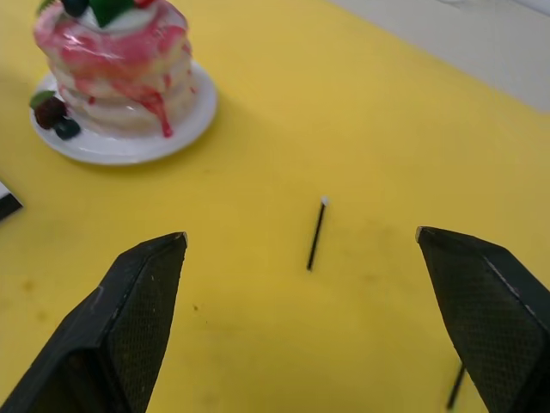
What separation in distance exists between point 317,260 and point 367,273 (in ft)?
0.089

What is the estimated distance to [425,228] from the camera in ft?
0.331

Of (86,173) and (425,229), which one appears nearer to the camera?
(425,229)

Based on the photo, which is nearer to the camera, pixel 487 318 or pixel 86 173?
pixel 487 318

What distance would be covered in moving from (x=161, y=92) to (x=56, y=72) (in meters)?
0.056

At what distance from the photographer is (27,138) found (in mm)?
214

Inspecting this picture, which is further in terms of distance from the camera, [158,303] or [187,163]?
[187,163]

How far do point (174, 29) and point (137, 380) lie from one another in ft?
0.574

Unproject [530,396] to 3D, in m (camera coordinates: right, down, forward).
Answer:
(0.045, 0.033, 0.060)

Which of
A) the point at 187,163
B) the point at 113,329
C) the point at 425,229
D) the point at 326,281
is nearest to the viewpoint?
the point at 113,329

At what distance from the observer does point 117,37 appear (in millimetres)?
169

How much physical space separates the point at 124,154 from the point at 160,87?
4.5 cm

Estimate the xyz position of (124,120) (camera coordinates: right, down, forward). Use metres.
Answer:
(-0.089, -0.051, 0.198)

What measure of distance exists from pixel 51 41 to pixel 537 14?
0.549 m

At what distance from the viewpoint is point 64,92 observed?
0.634 ft

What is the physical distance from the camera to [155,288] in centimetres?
7.6

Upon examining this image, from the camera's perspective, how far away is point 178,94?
0.682 feet

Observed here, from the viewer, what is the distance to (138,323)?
6.7 centimetres

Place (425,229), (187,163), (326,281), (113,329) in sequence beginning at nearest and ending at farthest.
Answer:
(113,329) < (425,229) < (326,281) < (187,163)

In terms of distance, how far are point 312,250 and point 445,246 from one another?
4.19 inches

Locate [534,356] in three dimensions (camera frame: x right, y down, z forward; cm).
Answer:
(4.5, 2.6, 5.8)

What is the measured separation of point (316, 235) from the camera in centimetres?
19.7

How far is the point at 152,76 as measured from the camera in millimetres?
185
